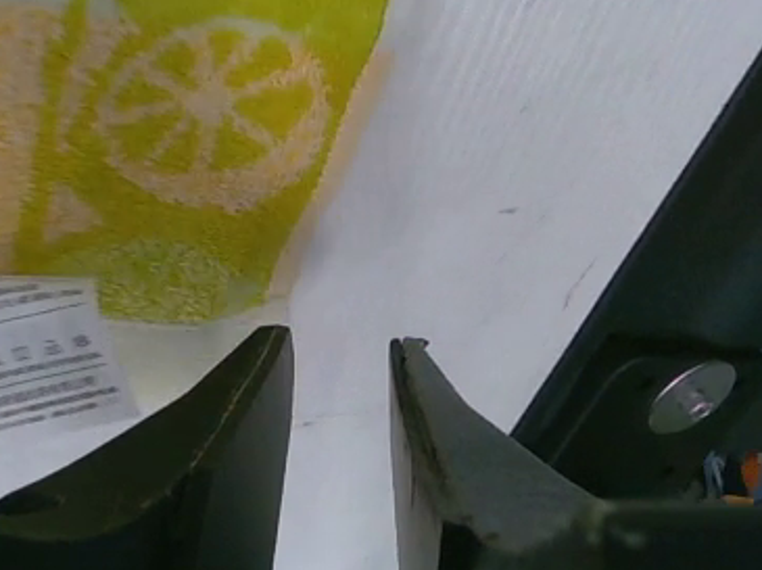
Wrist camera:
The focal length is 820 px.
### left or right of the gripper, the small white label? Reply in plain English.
Easy: left.

